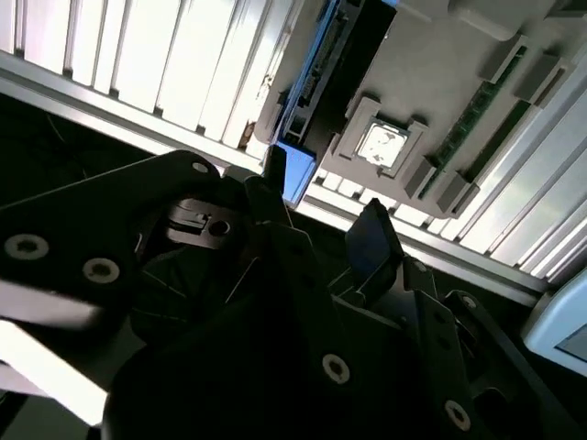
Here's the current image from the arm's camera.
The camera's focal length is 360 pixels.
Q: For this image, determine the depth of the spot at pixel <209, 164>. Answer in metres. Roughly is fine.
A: 0.11
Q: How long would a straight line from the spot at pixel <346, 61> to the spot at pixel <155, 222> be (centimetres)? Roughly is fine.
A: 11
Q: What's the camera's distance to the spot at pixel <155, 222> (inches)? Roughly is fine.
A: 4
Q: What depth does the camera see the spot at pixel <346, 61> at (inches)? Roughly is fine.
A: 6
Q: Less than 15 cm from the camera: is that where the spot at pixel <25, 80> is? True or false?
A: False
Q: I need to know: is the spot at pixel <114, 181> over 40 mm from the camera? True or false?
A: True
